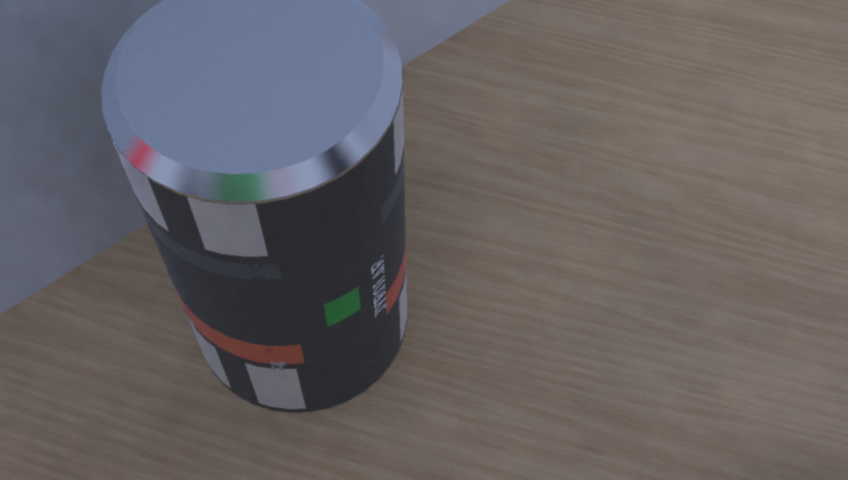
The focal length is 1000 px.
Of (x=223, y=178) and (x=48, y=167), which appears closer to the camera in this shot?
(x=223, y=178)

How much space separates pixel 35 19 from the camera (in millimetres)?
251

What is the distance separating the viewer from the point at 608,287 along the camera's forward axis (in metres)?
0.327

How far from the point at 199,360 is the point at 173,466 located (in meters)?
0.035

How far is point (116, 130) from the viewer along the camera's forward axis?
0.210 metres

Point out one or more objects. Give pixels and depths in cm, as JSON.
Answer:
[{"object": "can", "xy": [271, 186], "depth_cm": 20.2}]

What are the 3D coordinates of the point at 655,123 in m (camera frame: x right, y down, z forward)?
(0.085, -0.043, 0.363)

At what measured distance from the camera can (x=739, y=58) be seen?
1.248ft

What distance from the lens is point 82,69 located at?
273 millimetres

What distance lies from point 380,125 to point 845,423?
0.602ft

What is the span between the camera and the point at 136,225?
33.6cm

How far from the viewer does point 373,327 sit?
27.4 centimetres

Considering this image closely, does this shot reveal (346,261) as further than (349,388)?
No

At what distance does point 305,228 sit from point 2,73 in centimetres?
10.1

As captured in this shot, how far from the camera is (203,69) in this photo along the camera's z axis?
216 millimetres

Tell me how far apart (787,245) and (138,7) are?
22.1 cm

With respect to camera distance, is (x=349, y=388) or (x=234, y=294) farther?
(x=349, y=388)

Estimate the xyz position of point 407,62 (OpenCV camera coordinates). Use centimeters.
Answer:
(-0.6, -6.7, 37.8)
